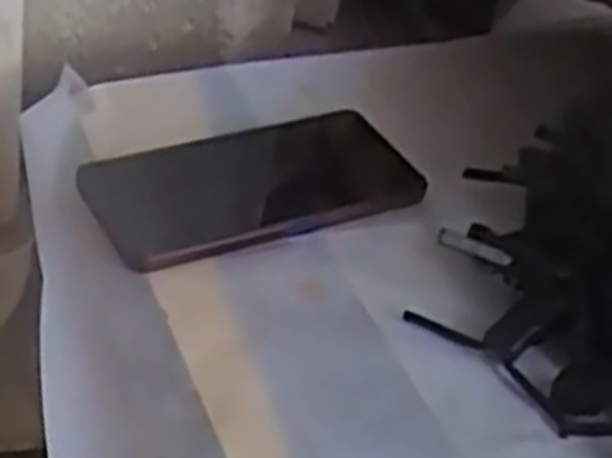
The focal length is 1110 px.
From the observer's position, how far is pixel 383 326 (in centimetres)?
49.3

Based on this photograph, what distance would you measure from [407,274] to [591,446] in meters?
0.113

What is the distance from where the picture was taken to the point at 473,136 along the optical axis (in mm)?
620

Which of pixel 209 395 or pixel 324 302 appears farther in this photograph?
pixel 324 302

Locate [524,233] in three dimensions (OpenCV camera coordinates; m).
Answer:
(0.104, 0.002, 0.545)

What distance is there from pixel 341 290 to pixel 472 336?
0.061 m

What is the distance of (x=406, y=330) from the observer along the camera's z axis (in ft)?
1.625

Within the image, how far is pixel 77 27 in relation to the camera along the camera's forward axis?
69.1 cm

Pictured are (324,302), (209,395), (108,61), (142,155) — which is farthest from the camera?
(108,61)

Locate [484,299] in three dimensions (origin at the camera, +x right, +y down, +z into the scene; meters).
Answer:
(0.080, 0.032, 0.505)

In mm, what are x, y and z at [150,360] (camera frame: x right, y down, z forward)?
(-65, 55, 460)

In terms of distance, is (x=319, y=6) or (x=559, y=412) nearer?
(x=559, y=412)

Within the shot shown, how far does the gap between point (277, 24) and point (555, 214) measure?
0.268m

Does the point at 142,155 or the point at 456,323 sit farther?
the point at 142,155

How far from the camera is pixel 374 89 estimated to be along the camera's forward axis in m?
0.646

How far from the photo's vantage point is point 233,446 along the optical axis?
426 millimetres

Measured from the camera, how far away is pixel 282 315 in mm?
480

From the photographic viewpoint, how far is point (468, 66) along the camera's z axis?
2.272 ft

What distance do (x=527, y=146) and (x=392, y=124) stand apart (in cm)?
7.3

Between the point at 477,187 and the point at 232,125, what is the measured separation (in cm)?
13.2

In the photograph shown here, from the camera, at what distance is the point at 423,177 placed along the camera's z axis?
1.891 ft

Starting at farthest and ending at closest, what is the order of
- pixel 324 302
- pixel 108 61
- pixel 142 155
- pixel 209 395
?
pixel 108 61 > pixel 142 155 > pixel 324 302 > pixel 209 395

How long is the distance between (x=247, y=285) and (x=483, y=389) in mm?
110
